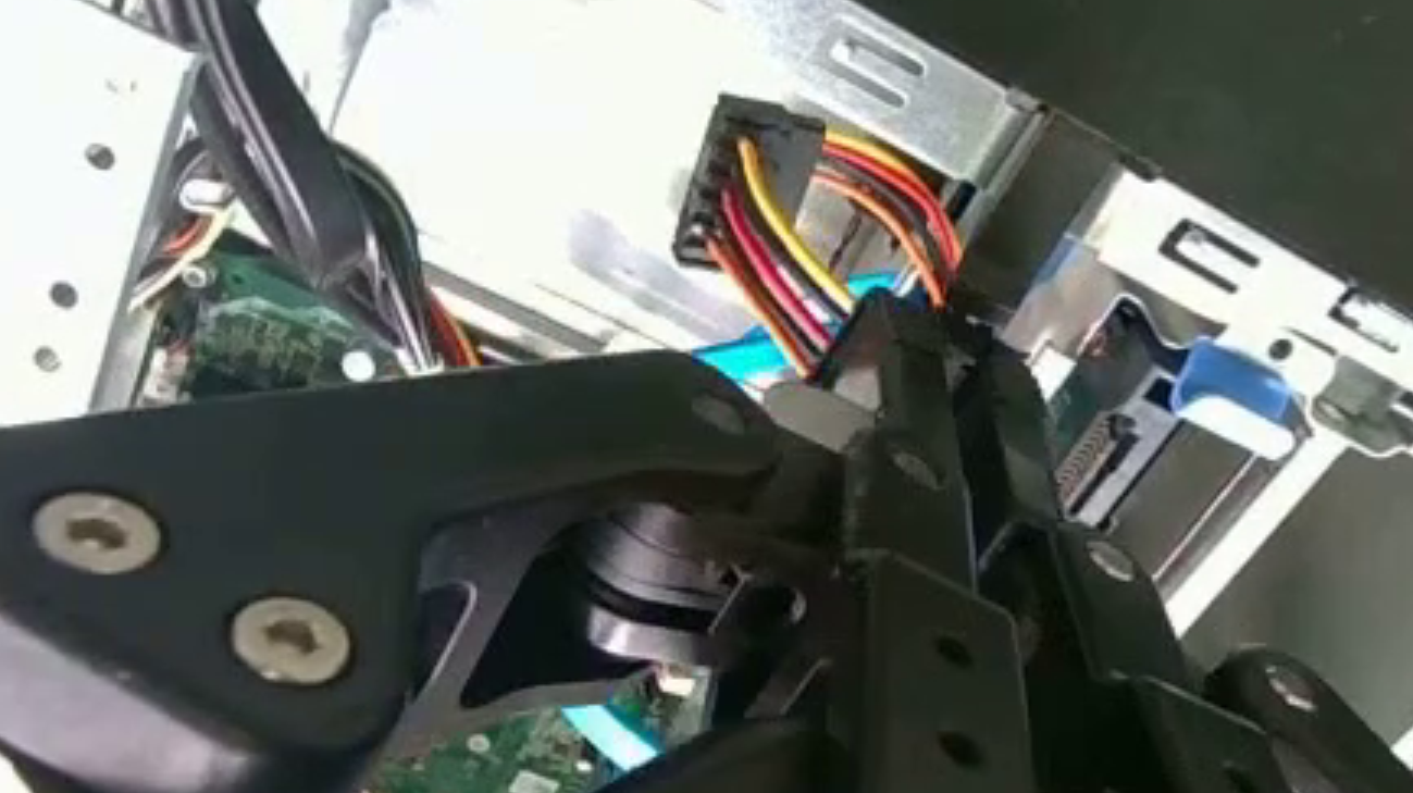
Question: the blue plastic latch located at 1228,396, width
Give it in meters. Reply in plain English.
Answer: Close to 0.011 meters.

Question: Compute the real length of the blue plastic latch located at 1228,396. Give it in meters. Reply in plain English.
Answer: Roughly 0.016 meters.

